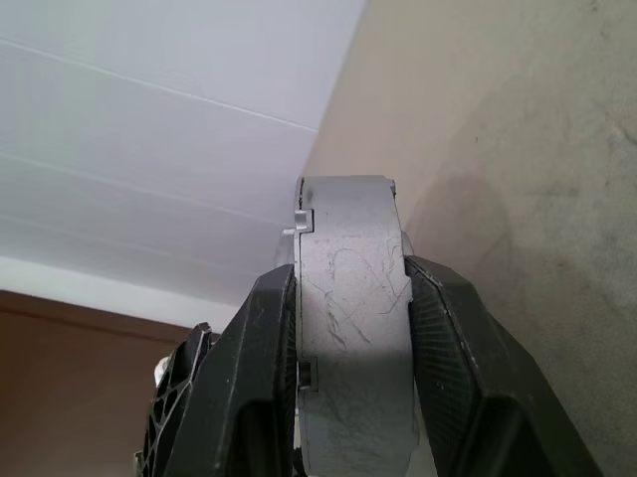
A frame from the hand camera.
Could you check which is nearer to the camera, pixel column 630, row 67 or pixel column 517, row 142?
Pixel column 630, row 67
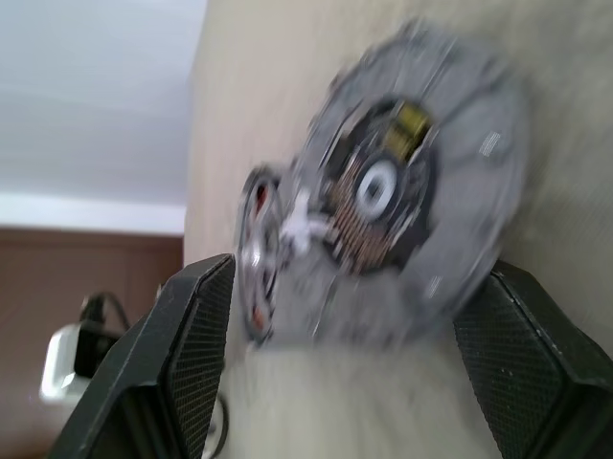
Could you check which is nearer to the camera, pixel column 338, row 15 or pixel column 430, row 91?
Pixel column 430, row 91
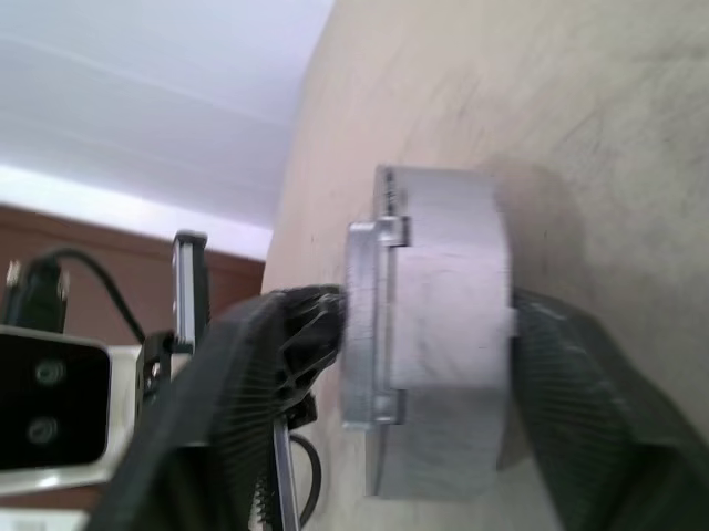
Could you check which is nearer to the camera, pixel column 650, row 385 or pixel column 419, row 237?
Pixel column 650, row 385
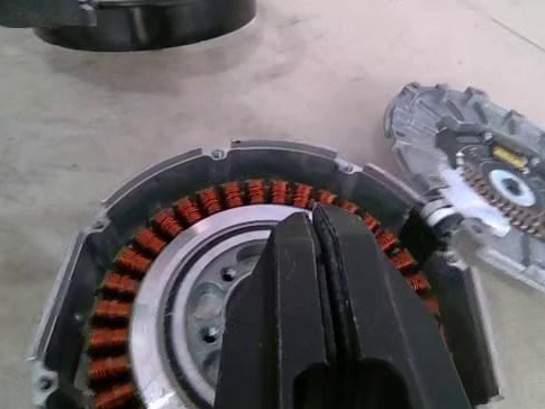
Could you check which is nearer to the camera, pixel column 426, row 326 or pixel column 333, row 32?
Pixel column 426, row 326
